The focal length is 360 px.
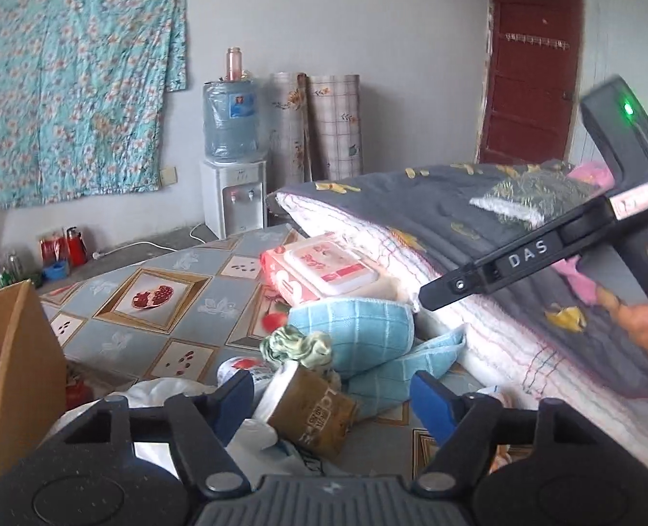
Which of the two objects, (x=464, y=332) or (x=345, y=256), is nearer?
(x=464, y=332)

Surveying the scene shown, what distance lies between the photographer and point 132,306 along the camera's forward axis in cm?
45.1

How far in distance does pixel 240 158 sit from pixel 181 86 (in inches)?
19.30

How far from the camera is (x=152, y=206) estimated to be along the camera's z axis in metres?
1.695

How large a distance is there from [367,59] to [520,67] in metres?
1.313

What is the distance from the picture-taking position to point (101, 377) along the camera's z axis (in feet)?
1.094

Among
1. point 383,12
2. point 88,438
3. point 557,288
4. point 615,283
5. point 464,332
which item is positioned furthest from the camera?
point 383,12

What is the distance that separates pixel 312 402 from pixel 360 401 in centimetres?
7.5

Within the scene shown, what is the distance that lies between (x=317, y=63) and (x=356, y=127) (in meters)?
0.438

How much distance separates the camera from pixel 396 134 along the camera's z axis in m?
2.290

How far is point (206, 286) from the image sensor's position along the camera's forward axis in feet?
1.635

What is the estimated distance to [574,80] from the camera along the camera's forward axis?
188.2 cm

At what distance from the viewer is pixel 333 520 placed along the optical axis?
0.155 ft

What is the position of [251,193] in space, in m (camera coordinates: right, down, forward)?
(-0.348, -0.340, 1.708)

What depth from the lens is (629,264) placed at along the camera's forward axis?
0.532ft

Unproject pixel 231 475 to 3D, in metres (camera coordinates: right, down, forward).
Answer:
(-0.018, 0.041, 0.059)

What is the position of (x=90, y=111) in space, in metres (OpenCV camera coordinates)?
(-1.073, -0.729, 1.310)

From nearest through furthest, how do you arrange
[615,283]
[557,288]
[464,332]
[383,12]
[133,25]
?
1. [615,283]
2. [464,332]
3. [557,288]
4. [133,25]
5. [383,12]

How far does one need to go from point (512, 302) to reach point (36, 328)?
1.709 ft

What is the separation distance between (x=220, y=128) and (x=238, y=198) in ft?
1.158

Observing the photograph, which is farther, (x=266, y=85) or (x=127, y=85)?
(x=266, y=85)

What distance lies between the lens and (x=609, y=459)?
0.168ft
